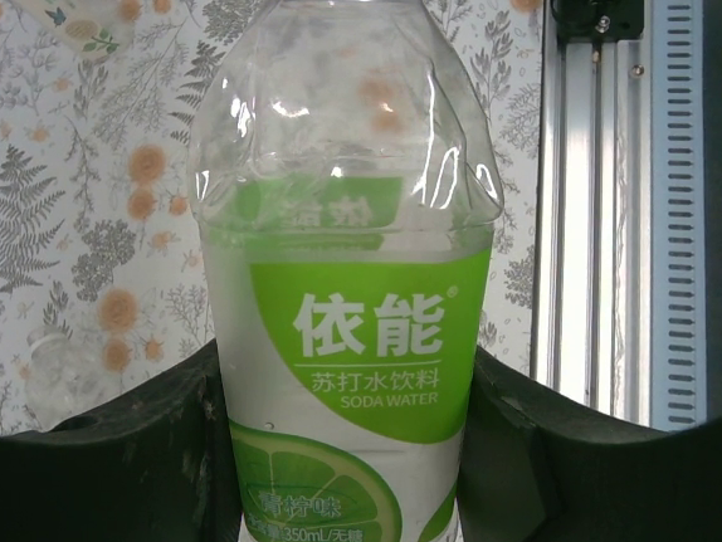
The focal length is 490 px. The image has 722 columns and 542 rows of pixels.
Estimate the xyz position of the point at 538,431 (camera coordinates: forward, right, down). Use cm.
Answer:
(7.3, 2.6, 2.4)

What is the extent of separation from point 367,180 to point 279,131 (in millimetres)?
18

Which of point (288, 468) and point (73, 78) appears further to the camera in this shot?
point (73, 78)

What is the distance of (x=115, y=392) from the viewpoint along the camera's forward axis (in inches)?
17.76

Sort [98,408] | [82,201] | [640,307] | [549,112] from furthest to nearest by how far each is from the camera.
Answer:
[82,201] → [549,112] → [640,307] → [98,408]

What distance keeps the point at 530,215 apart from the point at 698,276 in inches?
5.55

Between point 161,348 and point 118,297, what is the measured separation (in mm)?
68

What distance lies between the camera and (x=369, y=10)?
0.082 meters

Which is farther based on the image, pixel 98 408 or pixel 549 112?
pixel 549 112

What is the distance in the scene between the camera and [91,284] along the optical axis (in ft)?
1.540

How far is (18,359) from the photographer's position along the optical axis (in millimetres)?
468

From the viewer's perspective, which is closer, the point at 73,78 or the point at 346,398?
the point at 346,398

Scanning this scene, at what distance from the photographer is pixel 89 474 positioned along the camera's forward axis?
51mm

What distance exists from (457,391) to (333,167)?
49 mm

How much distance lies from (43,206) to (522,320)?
0.478 m

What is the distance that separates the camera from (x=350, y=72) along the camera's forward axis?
8.3 cm

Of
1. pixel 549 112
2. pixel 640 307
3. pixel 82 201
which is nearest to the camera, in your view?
pixel 640 307

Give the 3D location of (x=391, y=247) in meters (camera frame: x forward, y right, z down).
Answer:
(0.080, 0.005, -0.004)

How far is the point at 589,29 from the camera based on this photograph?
436 mm

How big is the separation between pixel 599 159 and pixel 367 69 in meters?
0.408

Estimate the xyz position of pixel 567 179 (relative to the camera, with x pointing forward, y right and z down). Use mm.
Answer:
(431, 179, -80)

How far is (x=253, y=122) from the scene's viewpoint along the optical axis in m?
0.085

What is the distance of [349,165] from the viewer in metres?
0.080
